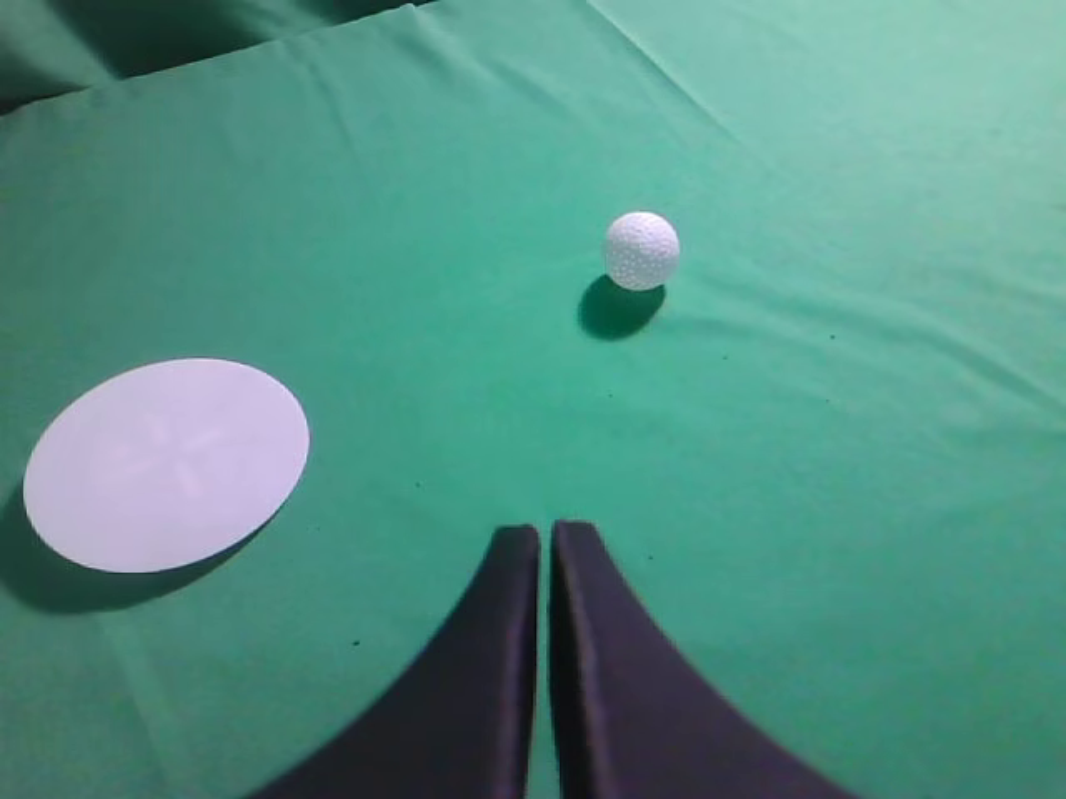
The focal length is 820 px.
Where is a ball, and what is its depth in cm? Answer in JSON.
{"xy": [642, 250], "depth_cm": 39.7}
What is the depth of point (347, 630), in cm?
31.1
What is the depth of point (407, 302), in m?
0.436
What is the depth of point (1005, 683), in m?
0.278
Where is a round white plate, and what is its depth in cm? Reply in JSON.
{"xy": [175, 458], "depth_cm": 36.6}
